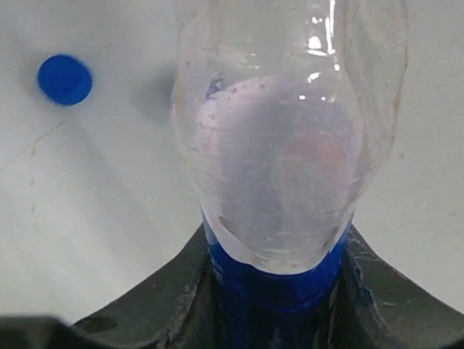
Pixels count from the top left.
Q1. Would a 6.5 centimeters slot accommodate the small blue bottle cap at (65,74) widthwise?
[1] No [2] Yes
A1. 2

Q2. From where this photo was taken, how far away is the small blue bottle cap at (65,74)?
[1] 64.6 centimeters [2] 31.5 centimeters [3] 45.1 centimeters
A2. 2

Q3. Work out how far the blue label at (274,307) is from the camera's viewpoint.
[1] 9.5 centimeters [2] 16.9 centimeters
A3. 1

